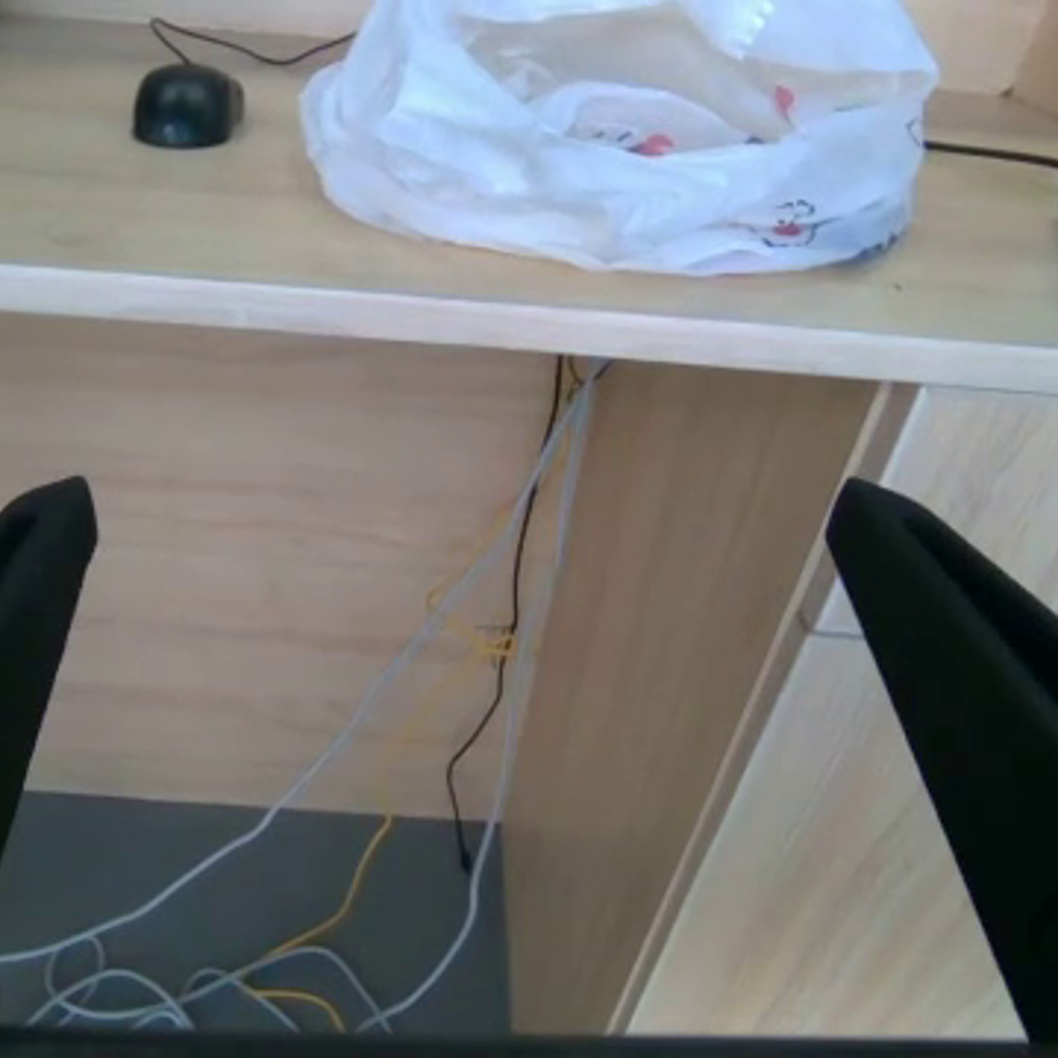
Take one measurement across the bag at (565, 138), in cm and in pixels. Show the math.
Real size ≈ 30.4 cm
Edge pixels: (304, 138), (921, 138)
Apparent size = 921 - 304 = 617 px
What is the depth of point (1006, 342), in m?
0.374
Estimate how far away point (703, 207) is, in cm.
37.2
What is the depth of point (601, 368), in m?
0.872
